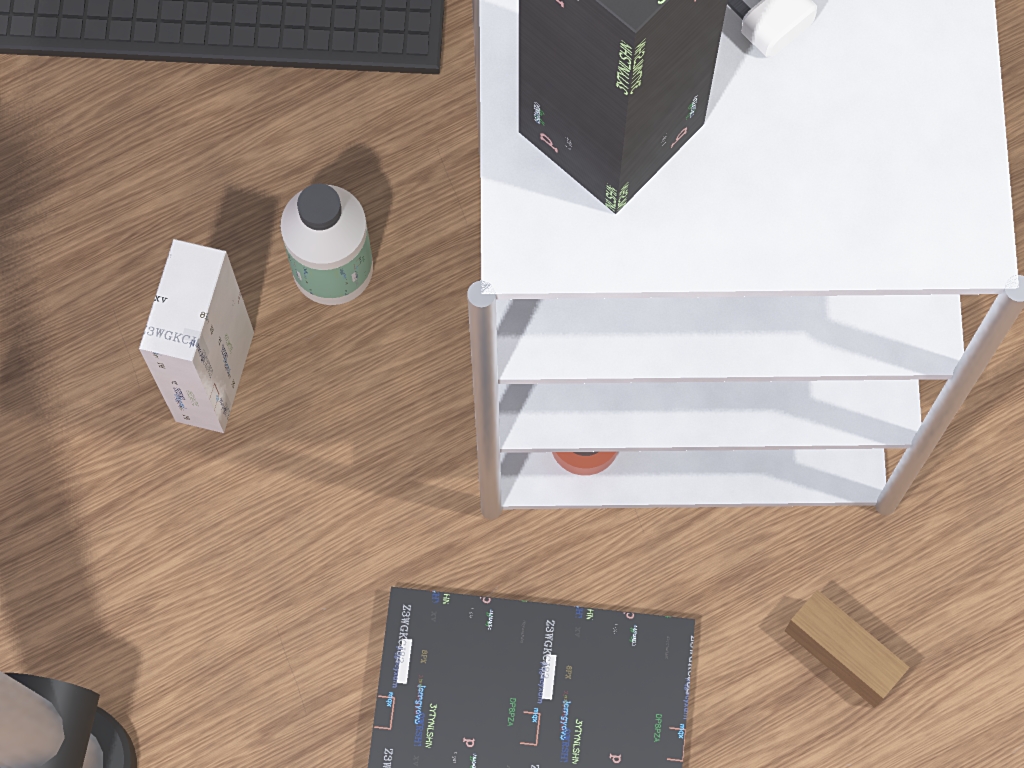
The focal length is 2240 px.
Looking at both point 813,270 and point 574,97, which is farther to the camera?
point 813,270

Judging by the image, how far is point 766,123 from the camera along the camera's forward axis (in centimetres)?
121.7

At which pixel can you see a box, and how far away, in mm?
(197,335), 1482 mm

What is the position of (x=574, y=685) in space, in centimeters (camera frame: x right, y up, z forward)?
(4.3, -21.0, 156.1)

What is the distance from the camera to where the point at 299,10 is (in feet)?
5.652

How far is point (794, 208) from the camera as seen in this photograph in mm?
1202

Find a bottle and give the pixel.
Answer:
(327, 244)

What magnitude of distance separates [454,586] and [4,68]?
0.536m

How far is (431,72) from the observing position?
1720mm

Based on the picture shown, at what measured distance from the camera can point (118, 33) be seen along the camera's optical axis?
1717 mm

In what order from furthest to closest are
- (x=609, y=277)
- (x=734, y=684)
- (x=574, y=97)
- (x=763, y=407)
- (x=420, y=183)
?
(x=420, y=183), (x=734, y=684), (x=763, y=407), (x=609, y=277), (x=574, y=97)

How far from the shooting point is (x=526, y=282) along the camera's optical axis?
119.0 cm

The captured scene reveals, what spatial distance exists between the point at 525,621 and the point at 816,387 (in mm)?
269

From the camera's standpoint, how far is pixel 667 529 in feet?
5.297

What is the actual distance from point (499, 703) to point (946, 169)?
542 millimetres

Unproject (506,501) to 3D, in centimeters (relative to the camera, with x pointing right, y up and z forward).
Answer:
(-0.4, -8.4, 161.2)

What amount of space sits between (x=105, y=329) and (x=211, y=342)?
0.171 metres

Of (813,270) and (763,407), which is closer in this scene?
(813,270)

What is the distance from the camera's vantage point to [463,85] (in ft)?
5.649
